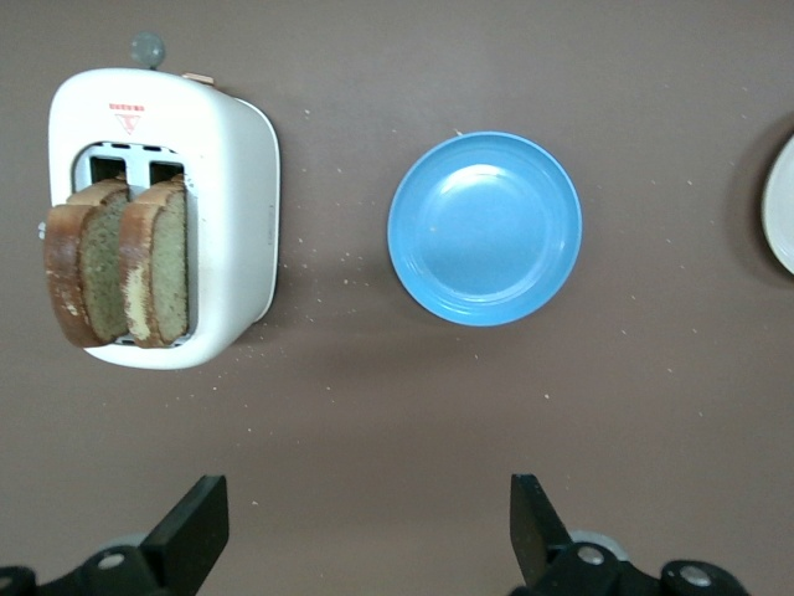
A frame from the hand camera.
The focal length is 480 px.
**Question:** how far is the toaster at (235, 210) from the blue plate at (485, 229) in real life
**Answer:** roughly 260 mm

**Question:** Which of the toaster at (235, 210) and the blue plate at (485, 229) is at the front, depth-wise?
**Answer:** the toaster

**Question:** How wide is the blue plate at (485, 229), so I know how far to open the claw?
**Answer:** roughly 199 mm

